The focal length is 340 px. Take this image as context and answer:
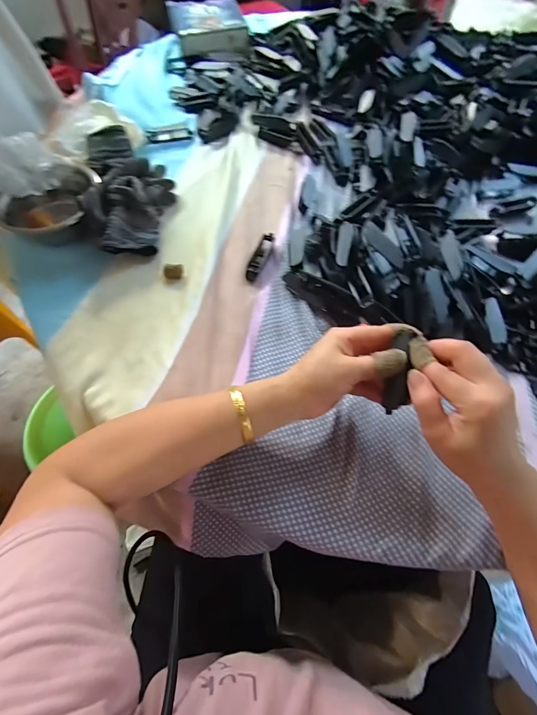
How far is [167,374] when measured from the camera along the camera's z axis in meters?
0.374

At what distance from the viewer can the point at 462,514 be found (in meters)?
0.317

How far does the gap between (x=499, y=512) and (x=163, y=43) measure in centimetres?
101.5

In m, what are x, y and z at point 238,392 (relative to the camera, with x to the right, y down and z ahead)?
(-0.026, 0.031, 0.298)

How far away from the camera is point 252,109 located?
2.006 ft

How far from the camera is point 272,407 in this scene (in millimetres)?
287

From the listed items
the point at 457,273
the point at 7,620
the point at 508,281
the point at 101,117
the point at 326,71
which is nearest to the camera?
the point at 7,620

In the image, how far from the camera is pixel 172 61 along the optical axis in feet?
2.293

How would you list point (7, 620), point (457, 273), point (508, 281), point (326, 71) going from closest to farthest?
point (7, 620), point (457, 273), point (508, 281), point (326, 71)

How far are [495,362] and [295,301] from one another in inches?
9.42

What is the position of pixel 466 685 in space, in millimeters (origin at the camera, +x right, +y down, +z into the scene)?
(286, 472, 496)

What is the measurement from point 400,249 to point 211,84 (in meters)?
0.480

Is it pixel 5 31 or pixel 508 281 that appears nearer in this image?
pixel 508 281

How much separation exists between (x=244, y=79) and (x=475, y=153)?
0.443 metres

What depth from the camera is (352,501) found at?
31.8cm

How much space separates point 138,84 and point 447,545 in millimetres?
861

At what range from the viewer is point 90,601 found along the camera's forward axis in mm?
196

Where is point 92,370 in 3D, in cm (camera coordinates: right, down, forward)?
(-19.1, 1.5, 37.4)

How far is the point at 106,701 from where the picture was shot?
0.167m

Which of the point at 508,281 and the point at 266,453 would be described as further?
the point at 508,281

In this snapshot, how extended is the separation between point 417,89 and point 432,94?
0.031 meters

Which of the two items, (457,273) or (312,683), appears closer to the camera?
(312,683)

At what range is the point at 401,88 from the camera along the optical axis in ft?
1.980
